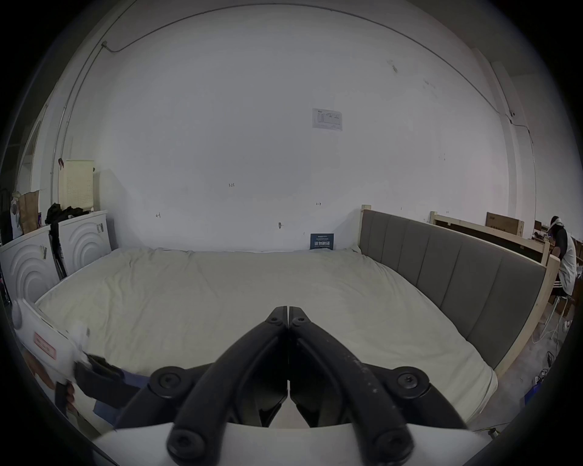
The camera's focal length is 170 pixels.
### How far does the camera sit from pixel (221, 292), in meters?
The camera is 0.648m from pixel (221, 292).

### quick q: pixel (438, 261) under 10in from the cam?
no

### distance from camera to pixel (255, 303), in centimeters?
The depth is 59.6cm.

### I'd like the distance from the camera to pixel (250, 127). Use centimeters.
Looks like 104.4cm.

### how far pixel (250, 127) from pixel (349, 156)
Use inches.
~29.5in

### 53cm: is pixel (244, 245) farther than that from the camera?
yes

